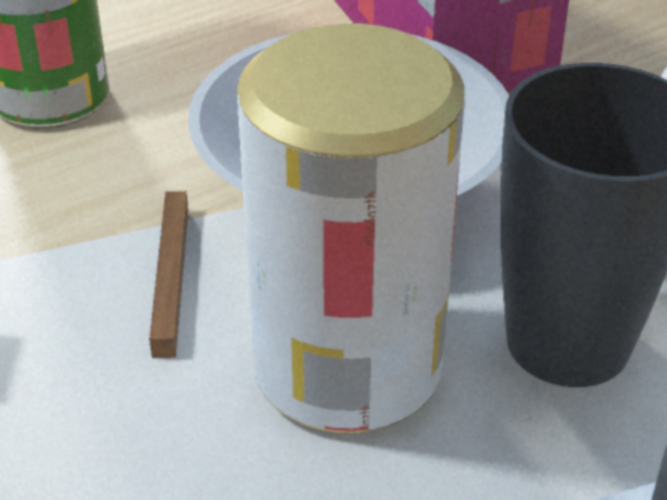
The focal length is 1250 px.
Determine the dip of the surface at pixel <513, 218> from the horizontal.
~86 degrees
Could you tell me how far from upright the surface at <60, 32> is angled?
~0 degrees
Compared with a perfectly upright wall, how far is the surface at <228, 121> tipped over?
~46 degrees
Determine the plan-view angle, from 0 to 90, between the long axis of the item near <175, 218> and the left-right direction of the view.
~88 degrees
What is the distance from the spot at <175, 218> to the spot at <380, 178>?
~161 millimeters
